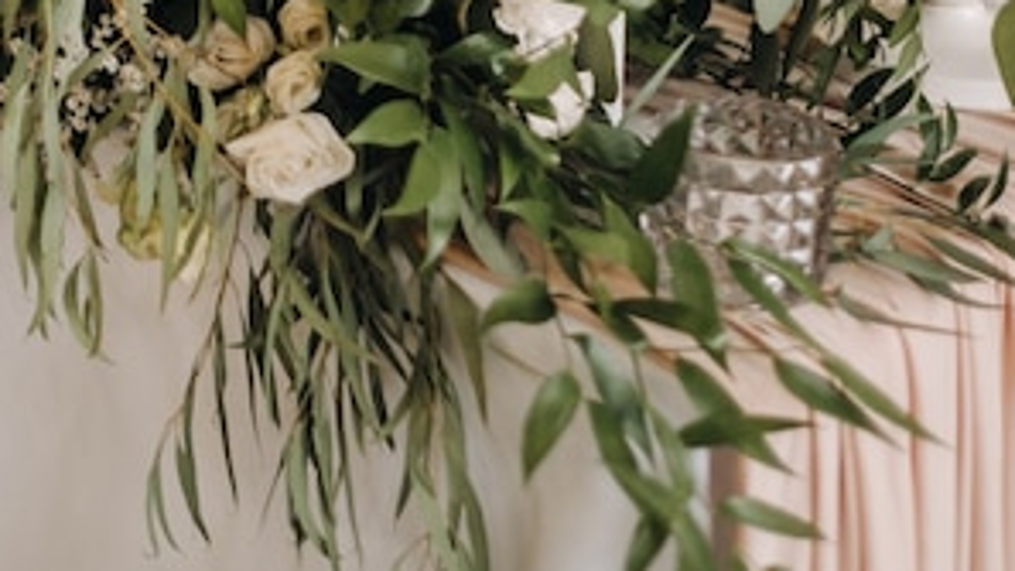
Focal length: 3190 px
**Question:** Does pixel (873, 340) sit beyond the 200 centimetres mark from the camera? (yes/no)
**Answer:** no

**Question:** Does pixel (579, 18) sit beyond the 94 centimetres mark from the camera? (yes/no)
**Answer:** yes

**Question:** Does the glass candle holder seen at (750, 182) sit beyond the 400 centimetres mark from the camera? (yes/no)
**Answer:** no

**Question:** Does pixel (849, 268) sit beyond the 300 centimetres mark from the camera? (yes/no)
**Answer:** no

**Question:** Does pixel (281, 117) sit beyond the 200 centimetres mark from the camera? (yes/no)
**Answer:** no

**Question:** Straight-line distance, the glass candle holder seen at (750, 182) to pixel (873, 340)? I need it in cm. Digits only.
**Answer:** 9

